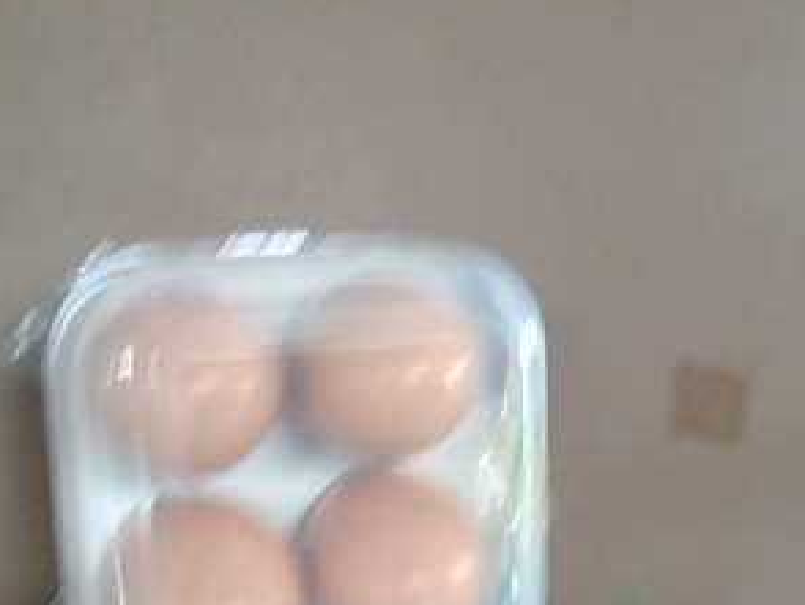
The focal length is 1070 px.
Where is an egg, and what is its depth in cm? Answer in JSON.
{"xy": [392, 548], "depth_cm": 24.1}
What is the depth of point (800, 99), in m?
0.36
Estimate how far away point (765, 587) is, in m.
0.34
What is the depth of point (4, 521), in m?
0.25
